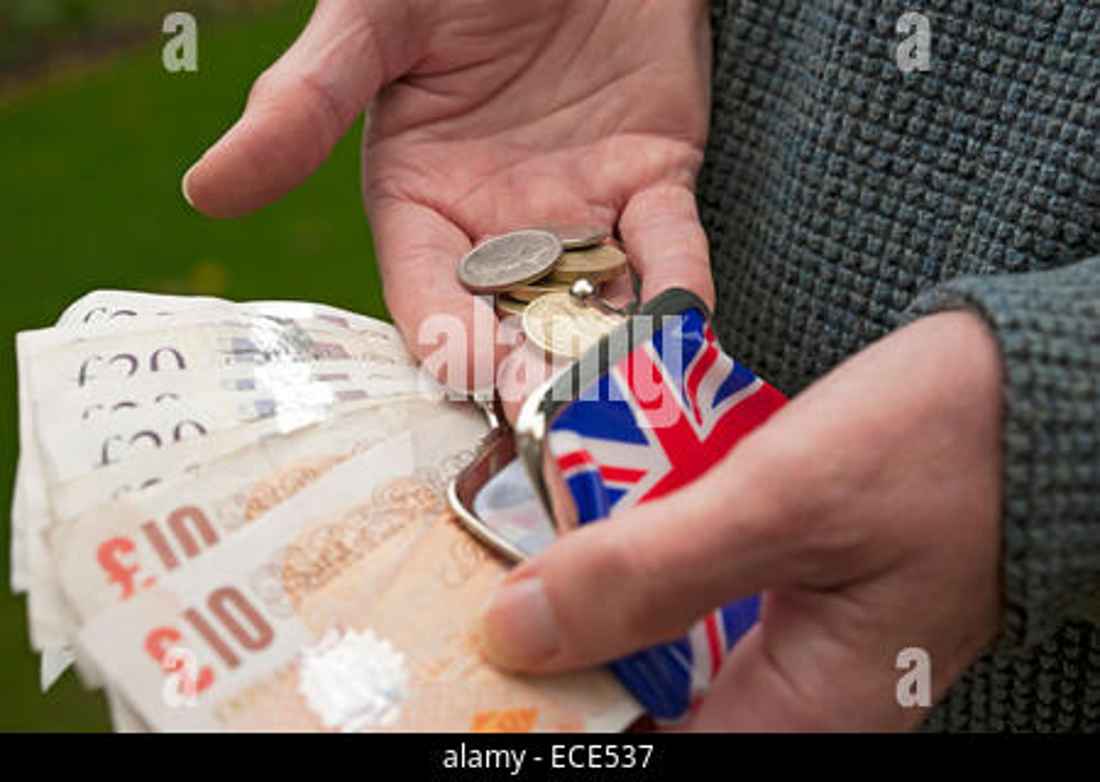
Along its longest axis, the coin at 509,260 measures 2.6cm.
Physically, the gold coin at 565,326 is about 2.2cm in length.
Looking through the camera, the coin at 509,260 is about 44.6cm away.
